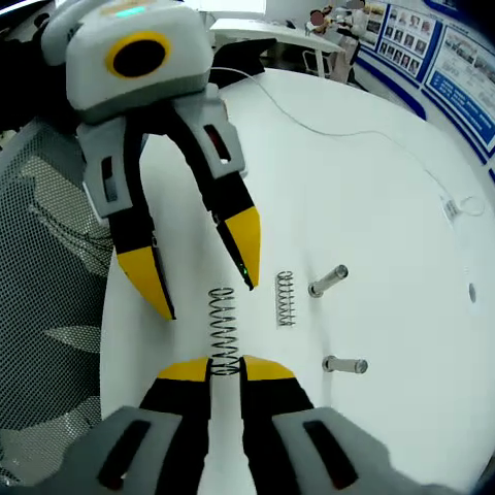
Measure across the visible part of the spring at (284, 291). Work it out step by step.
True span: about 5.4 cm
Edges: (284, 271), (286, 325)
Apparent span = sqrt((286 - 284)^2 + (325 - 271)^2) = 54 px
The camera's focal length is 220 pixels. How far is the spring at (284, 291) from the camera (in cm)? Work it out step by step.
Depth = focal length * true span / apparent span = 220 * 5.4 / 54 = 22.0 cm
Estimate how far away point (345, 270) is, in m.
0.155
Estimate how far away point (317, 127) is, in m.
0.327
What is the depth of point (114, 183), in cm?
10.2
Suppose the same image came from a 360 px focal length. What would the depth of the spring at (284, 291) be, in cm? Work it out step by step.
Depth = focal length * true span / apparent span = 360 * 5.4 / 54 = 36.0 cm
